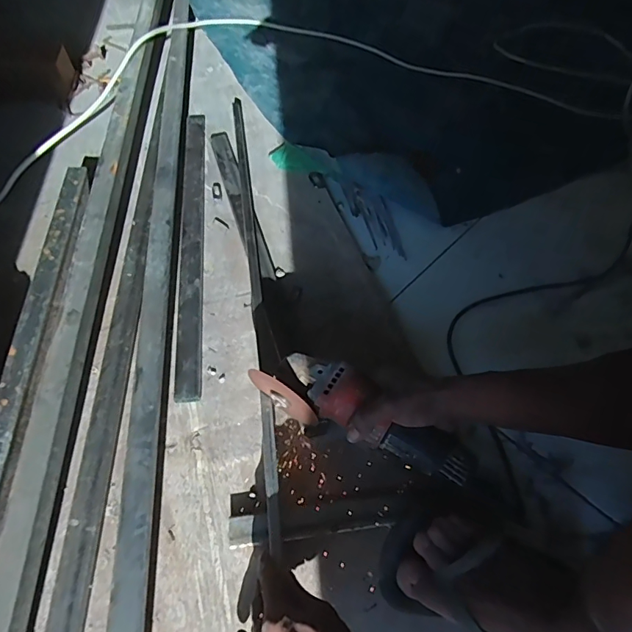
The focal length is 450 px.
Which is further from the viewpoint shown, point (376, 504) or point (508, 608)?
point (376, 504)

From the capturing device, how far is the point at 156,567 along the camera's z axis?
50.6 centimetres

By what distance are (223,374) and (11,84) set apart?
78.5 cm

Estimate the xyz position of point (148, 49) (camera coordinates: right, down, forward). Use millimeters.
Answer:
(-359, -571, 969)

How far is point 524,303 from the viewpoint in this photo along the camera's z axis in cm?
74.1

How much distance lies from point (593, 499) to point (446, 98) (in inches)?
35.06

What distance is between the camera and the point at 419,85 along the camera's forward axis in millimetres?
1071

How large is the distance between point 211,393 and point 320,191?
422 millimetres

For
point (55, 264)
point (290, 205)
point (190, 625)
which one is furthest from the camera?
point (290, 205)

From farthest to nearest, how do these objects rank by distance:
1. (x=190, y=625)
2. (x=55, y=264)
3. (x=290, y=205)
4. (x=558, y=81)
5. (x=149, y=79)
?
(x=558, y=81)
(x=149, y=79)
(x=290, y=205)
(x=55, y=264)
(x=190, y=625)

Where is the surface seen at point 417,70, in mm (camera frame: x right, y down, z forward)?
(240, -583, 1075)

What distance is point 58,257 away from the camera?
0.689 meters

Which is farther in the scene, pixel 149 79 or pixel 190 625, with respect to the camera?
pixel 149 79

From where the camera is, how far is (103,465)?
54.3 centimetres

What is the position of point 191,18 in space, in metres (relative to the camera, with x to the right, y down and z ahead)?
(-0.297, -0.710, 1.076)

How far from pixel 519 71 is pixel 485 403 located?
1.029 metres

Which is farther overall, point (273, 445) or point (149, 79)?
point (149, 79)

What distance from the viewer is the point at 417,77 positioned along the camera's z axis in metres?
1.074

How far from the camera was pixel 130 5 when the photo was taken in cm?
121.7

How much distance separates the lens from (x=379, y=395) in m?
0.490

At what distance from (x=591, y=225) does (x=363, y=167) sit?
43.8 cm

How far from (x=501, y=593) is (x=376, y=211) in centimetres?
58.8

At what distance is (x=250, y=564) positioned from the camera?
51.1 centimetres
